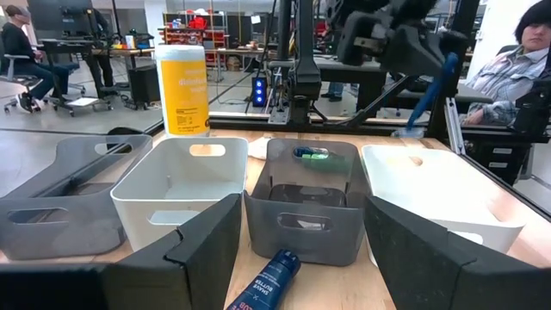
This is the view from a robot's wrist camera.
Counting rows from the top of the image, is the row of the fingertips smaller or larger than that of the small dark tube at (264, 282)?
smaller
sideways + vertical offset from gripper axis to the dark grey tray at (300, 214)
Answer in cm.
right: 1.3, down: 10.1
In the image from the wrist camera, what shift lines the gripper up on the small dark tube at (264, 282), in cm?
left: 2.3, down: 14.8
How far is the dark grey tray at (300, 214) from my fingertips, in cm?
18.8
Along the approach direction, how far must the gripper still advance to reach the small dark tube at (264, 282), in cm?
11.3
